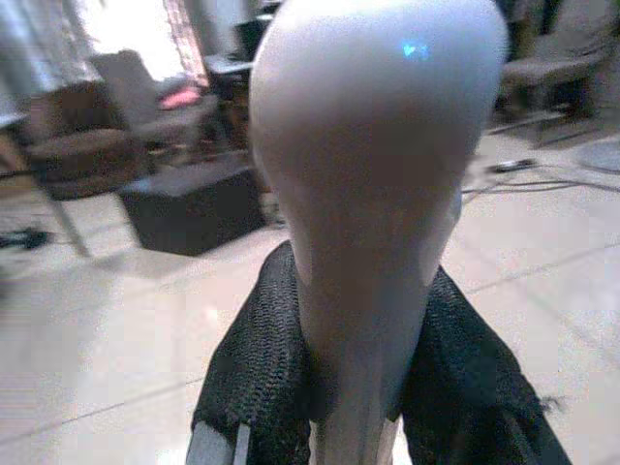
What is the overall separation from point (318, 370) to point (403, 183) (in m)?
0.03

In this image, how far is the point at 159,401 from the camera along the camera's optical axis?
1.02 meters

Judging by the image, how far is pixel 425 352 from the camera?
0.07 metres

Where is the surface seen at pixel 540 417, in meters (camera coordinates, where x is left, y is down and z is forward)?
(-0.034, 0.027, 0.060)

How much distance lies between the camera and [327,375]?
0.204ft

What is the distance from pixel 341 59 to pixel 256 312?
4.1 cm

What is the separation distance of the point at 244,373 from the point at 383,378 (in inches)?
0.86

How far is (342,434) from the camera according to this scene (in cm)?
7.2

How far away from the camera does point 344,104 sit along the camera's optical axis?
55 mm

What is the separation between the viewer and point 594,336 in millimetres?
986

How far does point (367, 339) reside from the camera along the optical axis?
0.06 metres

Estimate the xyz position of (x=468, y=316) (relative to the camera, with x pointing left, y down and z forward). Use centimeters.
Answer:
(-2.7, 1.4, 6.8)

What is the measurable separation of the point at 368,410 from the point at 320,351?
0.67 inches

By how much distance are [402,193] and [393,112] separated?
1.2 centimetres

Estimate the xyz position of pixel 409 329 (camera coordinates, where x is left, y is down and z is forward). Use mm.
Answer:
(-14, 14, 59)

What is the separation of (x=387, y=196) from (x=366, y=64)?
0.02m

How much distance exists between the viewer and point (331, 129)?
0.06 meters

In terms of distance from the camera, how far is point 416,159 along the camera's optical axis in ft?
0.19
